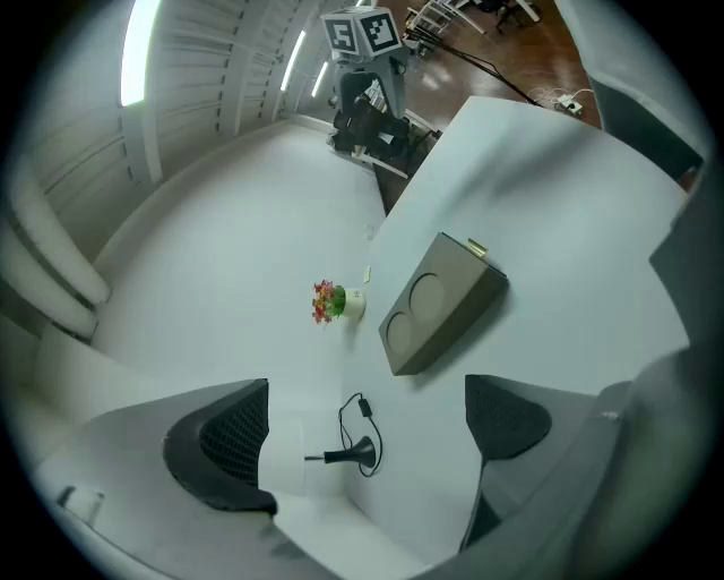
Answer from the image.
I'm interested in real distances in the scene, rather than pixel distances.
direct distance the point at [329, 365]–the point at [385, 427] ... 65.5 centimetres
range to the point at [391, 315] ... 34.2 centimetres
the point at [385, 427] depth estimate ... 36.9 centimetres
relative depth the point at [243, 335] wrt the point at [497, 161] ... 60.1 centimetres
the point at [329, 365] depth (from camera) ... 96.1 centimetres
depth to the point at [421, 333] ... 25.9 centimetres
